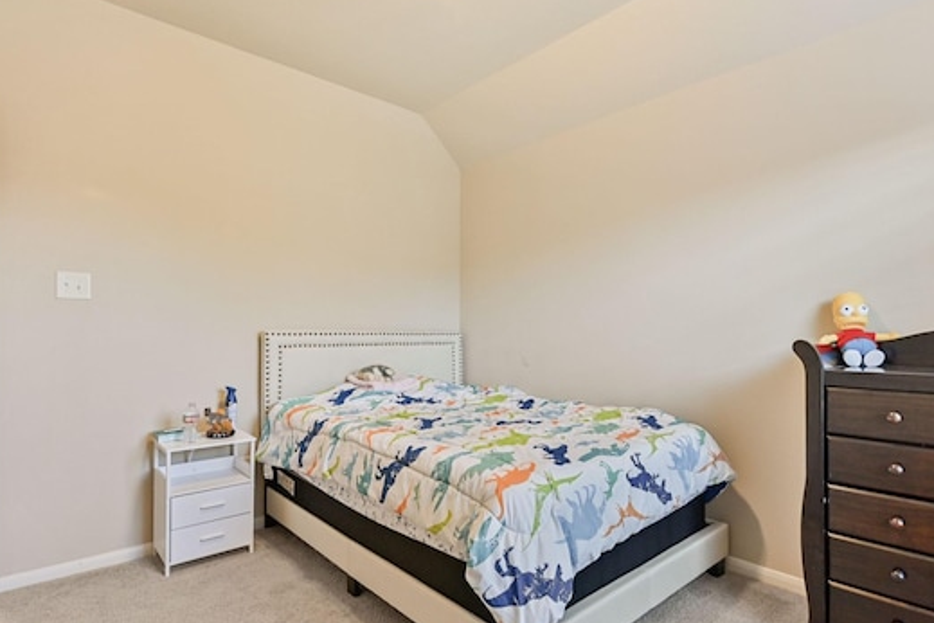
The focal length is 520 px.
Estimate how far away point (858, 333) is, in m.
2.000
